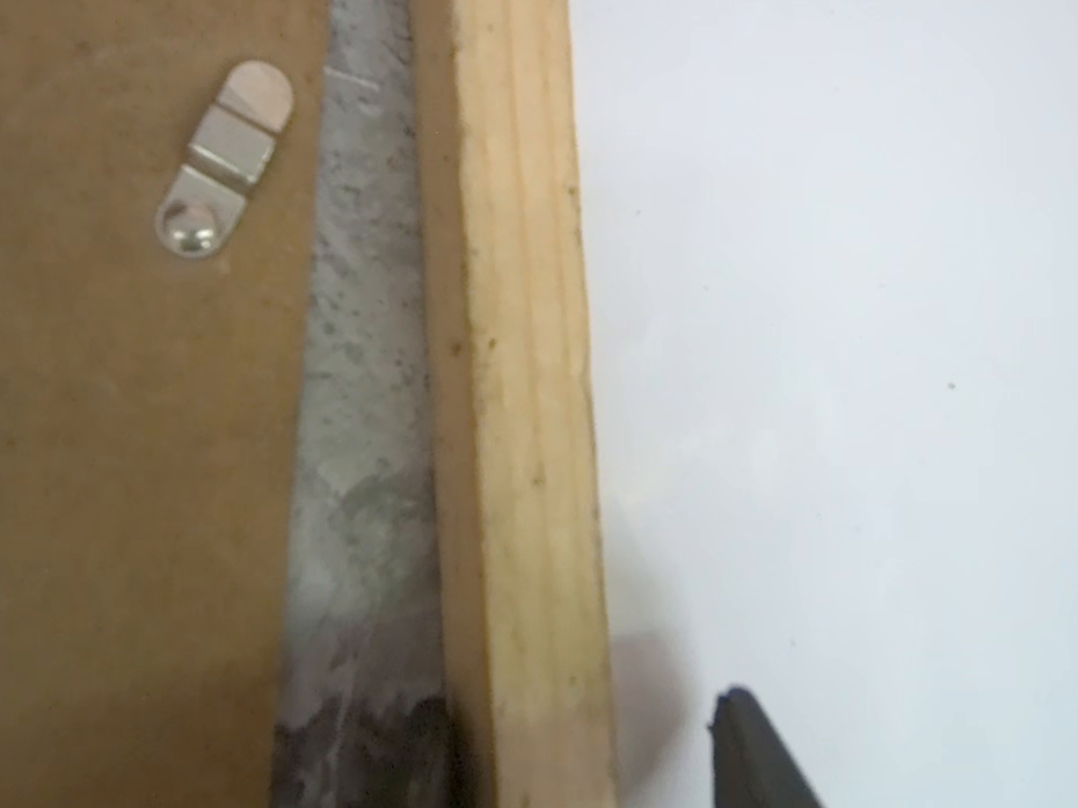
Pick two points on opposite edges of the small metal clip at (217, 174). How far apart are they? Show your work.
Real size ≈ 2.4 cm
Opposite edges: (177, 254), (272, 65)
Size in the image = √((272 − 177)² + (254 − 65)²) = 212 px
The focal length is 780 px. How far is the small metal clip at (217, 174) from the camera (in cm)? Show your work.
Depth = focal length × real size ÷ size in the image = 780 × 2.4 ÷ 212 = 8.8 cm
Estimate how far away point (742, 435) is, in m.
0.114
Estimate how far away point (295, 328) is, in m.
0.094
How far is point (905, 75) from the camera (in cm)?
13.0
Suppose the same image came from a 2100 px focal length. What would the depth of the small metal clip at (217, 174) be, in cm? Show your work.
Depth = focal length × real size ÷ size in the image = 2100 × 2.4 ÷ 212 = 23.8 cm
